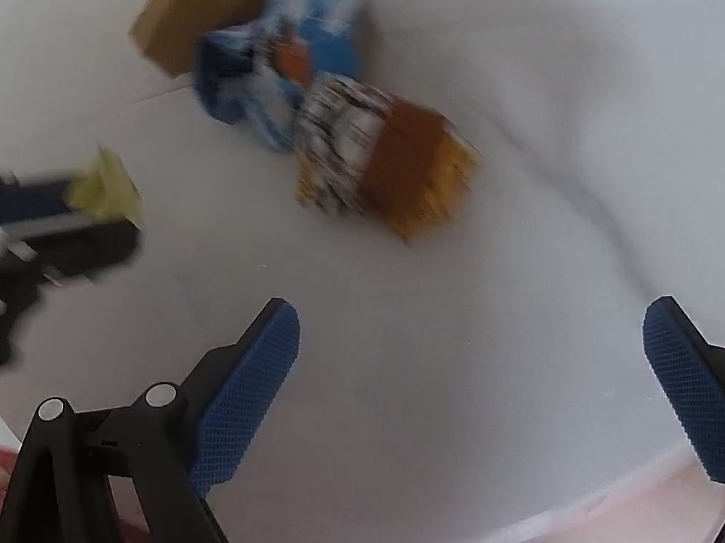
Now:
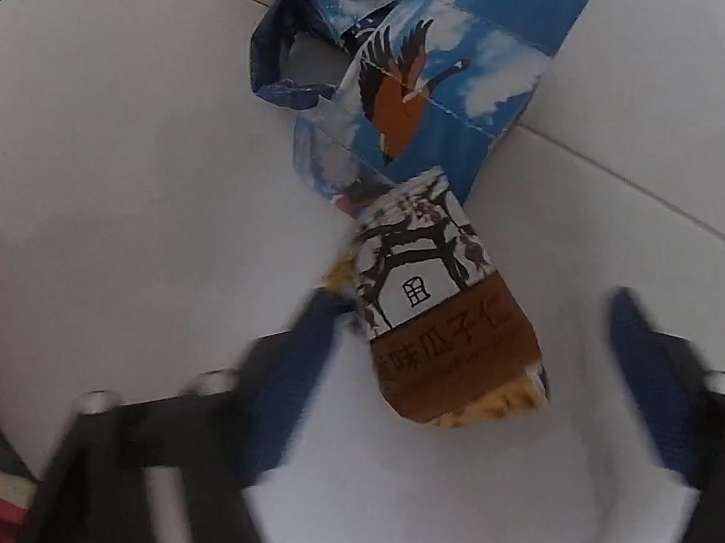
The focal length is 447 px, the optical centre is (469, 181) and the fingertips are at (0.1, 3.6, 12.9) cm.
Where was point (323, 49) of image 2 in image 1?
[239, 78]
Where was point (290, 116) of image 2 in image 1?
[243, 120]
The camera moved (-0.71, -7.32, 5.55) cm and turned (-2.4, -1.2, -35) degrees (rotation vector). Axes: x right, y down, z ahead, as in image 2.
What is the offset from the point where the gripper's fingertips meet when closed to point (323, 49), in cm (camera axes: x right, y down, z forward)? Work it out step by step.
Same point in image 1: (239, 78)
Lens distortion: too large to triangulate
Depth ≈ 13.7 cm
Right of the camera ≈ -4.8 cm
Down from the camera ≈ -4.3 cm
From the fingertips = (right, down, depth) − fingertips = (-4.8, -4.3, 13.7) − (0.1, 3.6, 12.9) = (-4.9, -7.9, 0.8) cm
Would the fingertips close on that exact spot? no
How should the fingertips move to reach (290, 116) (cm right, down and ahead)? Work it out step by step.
Same point in image 1: (243, 120)
Lens distortion: too large to triangulate
Depth ≈ 14.8 cm
Right of the camera ≈ -6.3 cm
Down from the camera ≈ -2.3 cm
From the fingertips = (right, down, depth) − fingertips = (-6.3, -2.3, 14.8) − (0.1, 3.6, 12.9) = (-6.4, -5.9, 1.9) cm
Would the fingertips close on that exact spot? no
